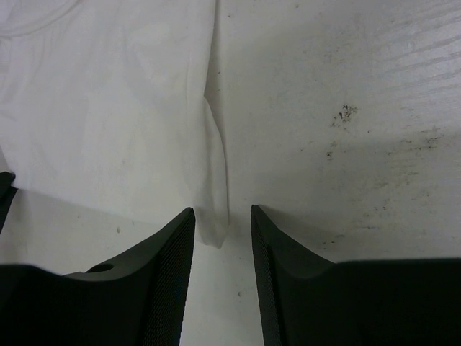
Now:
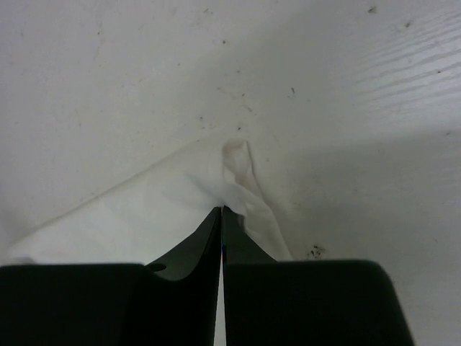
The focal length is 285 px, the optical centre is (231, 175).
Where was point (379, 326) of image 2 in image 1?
on the gripper
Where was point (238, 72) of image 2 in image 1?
out of view
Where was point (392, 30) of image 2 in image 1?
out of view
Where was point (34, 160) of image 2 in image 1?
[34, 64]
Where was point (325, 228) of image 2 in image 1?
[358, 80]
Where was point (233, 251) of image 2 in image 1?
on the gripper
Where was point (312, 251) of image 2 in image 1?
[340, 113]
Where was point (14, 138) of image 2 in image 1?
[14, 43]
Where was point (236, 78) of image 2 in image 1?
out of view
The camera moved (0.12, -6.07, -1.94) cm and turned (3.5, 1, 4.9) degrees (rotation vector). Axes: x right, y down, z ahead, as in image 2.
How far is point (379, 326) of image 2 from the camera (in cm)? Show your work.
In image 1: it moves with the camera, so can't triangulate
Depth by eye ~ 2.9 cm
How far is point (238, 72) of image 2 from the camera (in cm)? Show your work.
In image 1: out of view, so can't triangulate
Depth by eye ~ 14.9 cm
